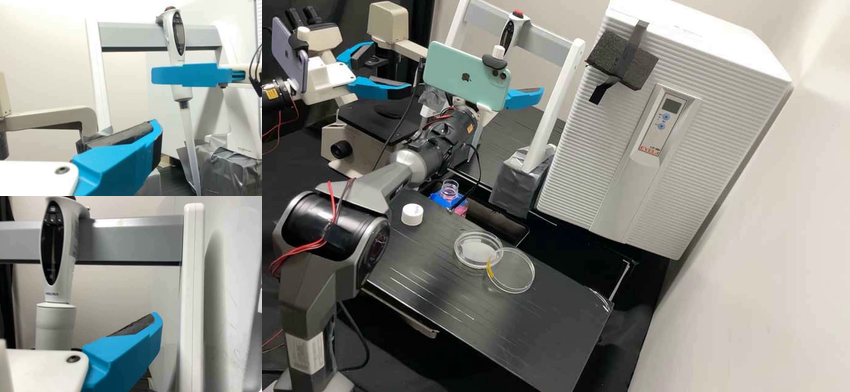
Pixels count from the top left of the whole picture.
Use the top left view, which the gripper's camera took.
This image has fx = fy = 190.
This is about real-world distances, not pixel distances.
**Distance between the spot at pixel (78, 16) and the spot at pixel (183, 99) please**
65.8 centimetres

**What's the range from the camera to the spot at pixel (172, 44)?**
33.4 centimetres

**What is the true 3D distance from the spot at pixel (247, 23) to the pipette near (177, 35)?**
17.4 centimetres

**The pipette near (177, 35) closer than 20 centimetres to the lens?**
nope

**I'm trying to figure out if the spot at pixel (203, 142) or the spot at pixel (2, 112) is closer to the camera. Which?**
the spot at pixel (2, 112)

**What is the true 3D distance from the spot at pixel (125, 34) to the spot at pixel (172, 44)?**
8.4 centimetres

